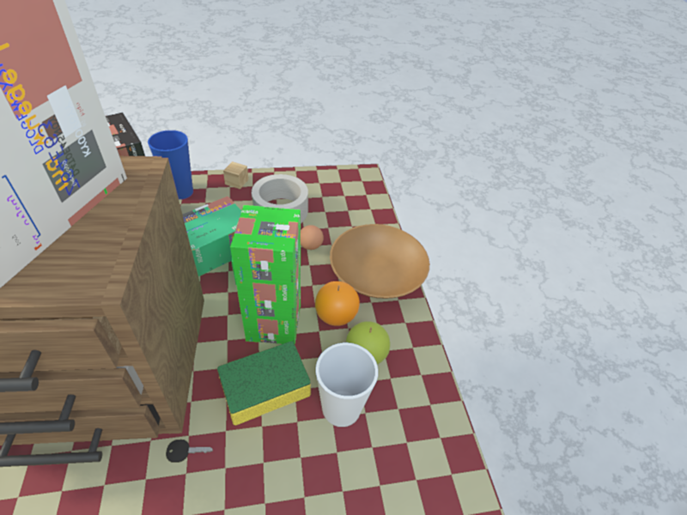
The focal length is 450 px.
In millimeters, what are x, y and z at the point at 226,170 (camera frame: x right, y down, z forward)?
(-227, -169, 871)

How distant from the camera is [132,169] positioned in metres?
0.49

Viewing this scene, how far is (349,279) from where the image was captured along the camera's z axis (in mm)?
732

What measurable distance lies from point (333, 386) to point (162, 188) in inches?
12.74

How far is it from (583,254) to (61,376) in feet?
6.56

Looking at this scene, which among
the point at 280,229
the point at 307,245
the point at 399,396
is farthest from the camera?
the point at 307,245

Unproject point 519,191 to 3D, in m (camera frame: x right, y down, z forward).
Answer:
(0.866, -0.324, 2.216)

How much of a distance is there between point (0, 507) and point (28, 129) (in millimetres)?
416

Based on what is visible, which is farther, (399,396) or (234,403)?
(399,396)

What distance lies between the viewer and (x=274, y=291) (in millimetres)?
564

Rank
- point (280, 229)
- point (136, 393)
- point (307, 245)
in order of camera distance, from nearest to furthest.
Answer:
point (136, 393)
point (280, 229)
point (307, 245)

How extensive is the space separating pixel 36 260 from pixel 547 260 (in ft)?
6.18

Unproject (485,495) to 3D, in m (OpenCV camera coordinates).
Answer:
(0.168, 0.281, 0.530)

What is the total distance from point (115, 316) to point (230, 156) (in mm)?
1995

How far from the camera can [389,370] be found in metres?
0.64

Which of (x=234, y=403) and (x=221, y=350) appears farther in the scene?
(x=221, y=350)

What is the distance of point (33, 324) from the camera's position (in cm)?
37.0

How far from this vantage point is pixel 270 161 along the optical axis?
7.376 feet

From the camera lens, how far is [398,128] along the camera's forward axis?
2.55m

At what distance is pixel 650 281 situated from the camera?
1853mm

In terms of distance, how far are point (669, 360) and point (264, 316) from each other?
163.1 centimetres

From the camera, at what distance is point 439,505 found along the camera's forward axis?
51.9cm

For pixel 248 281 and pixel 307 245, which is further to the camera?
pixel 307 245
